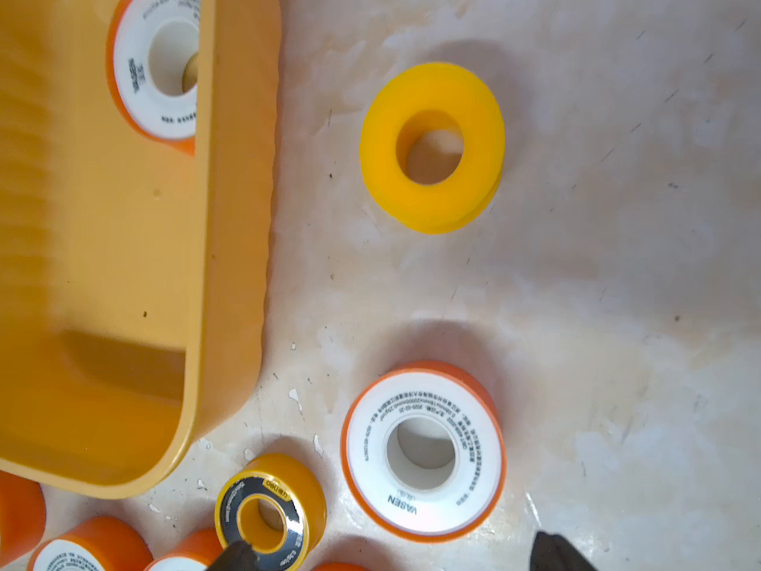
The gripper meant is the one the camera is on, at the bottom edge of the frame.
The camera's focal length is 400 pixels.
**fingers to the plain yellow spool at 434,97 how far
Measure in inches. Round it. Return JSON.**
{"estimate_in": 6}

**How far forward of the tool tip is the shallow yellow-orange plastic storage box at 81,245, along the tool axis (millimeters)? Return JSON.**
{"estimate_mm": 165}

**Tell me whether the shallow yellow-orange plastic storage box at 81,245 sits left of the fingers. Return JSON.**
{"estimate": true}

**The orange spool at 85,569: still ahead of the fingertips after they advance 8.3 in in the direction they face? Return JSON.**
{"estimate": false}

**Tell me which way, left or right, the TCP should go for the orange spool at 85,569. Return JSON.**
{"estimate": "left"}

